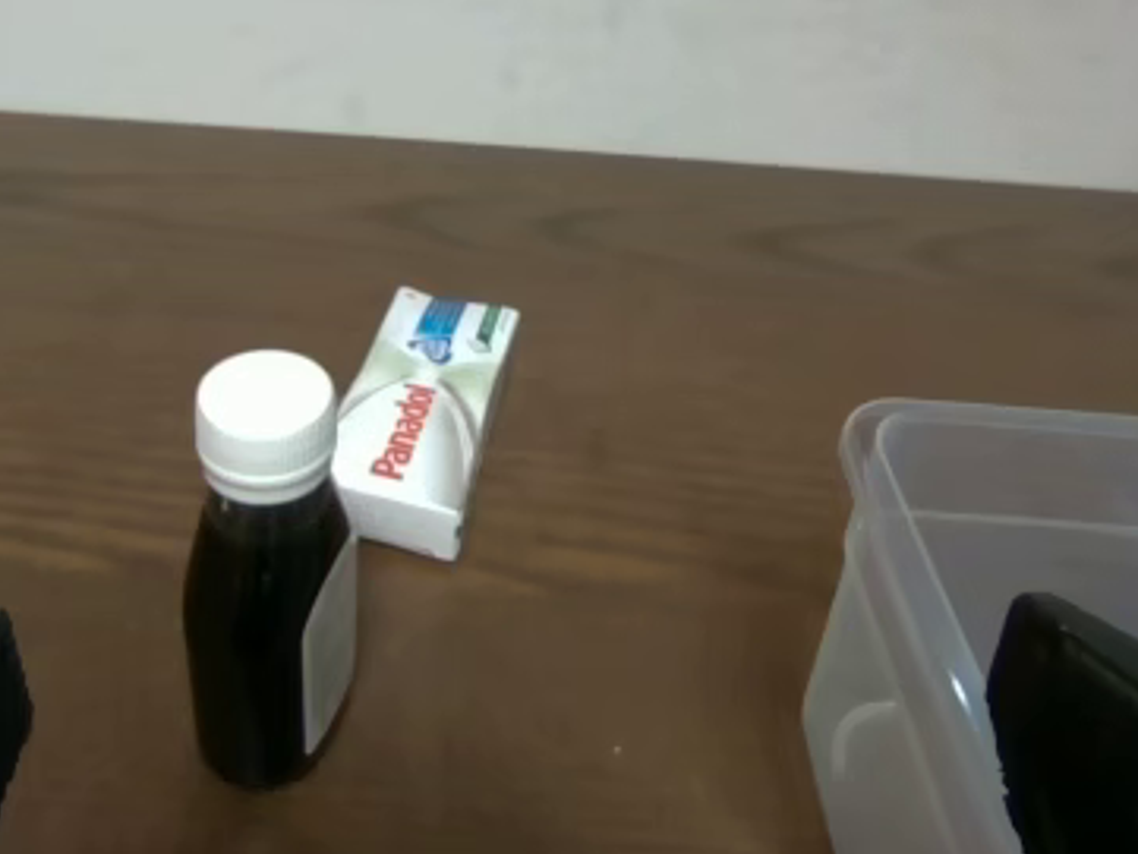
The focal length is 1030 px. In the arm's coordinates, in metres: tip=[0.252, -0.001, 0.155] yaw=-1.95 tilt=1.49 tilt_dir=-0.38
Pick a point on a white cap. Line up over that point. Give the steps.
White cap: at (269, 389)
Where the gripper would land: below the picture
Offset right in the picture ≈ -0.041 m
Offset up in the picture ≈ 0.114 m
Picture right, in the arm's axes = (cos(yaw), sin(yaw)) = (cos(-1.95), sin(-1.95)) = (-0.370, -0.929)
Picture up, in the arm's axes = (-sin(yaw), cos(yaw)) = (0.929, -0.370)
Move = offset right × picture right + offset up × picture up = -0.041 × (-0.370, -0.929) + 0.114 × (0.929, -0.370) = (0.121, -0.004) m
Goal = tip + move = (0.252, -0.001) + (0.121, -0.004) = (0.373, -0.005) m
Length of the move = √(0.121² + (-0.004)²) = 0.121 m
Already lined up (within 0.02 m)? 0.121 ≥ 0.02, so no
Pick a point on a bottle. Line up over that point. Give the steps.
Bottle: at (269, 590)
Where the gripper would land: below the picture
Offset right in the picture ≈ -0.037 m
Offset up in the picture ≈ 0.094 m
Picture right, in the arm's axes = (cos(yaw), sin(yaw)) = (cos(-1.95), sin(-1.95)) = (-0.370, -0.929)
Picture up, in the arm's axes = (-sin(yaw), cos(yaw)) = (0.929, -0.370)
Move = offset right × picture right + offset up × picture up = -0.037 × (-0.370, -0.929) + 0.094 × (0.929, -0.370) = (0.101, 0.000) m
Goal = tip + move = (0.252, -0.001) + (0.101, 0.000) = (0.353, -0.001) m
Length of the move = √(0.101² + 0.000²) = 0.101 m
Already lined up (within 0.02 m)? 0.101 ≥ 0.02, so no
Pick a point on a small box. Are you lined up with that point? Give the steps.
Small box: at (417, 414)
Where the gripper would land: below the picture
Offset right in the picture ≈ -0.010 m
Offset up in the picture ≈ 0.214 m
Picture right, in the arm's axes = (cos(yaw), sin(yaw)) = (cos(-1.95), sin(-1.95)) = (-0.370, -0.929)
Picture up, in the arm's axes = (-sin(yaw), cos(yaw)) = (0.929, -0.370)
Move = offset right × picture right + offset up × picture up = -0.010 × (-0.370, -0.929) + 0.214 × (0.929, -0.370) = (0.203, -0.070) m
Goal = tip + move = (0.252, -0.001) + (0.203, -0.070) = (0.455, -0.071) m
Length of the move = √(0.203² + (-0.070)²) = 0.215 m
Lined up (within 0.02 m)? 0.215 ≥ 0.02, so no
